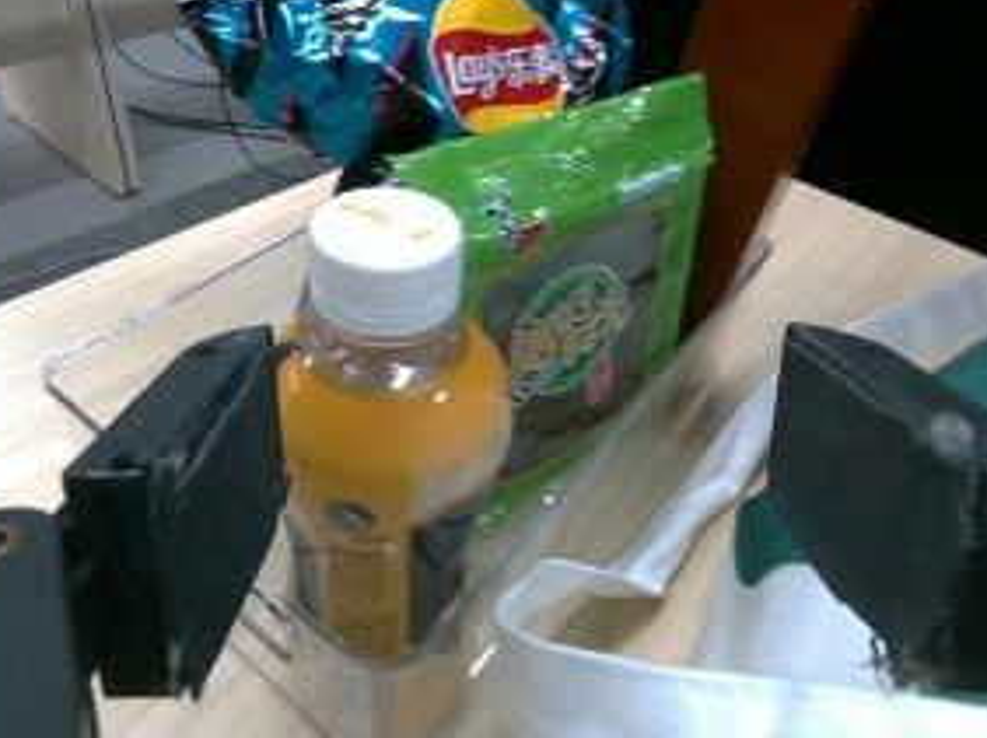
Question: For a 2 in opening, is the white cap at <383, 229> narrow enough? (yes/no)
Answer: Yes

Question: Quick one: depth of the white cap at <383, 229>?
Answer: 0.146 m

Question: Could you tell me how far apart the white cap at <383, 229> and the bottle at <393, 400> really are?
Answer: 0.035 m

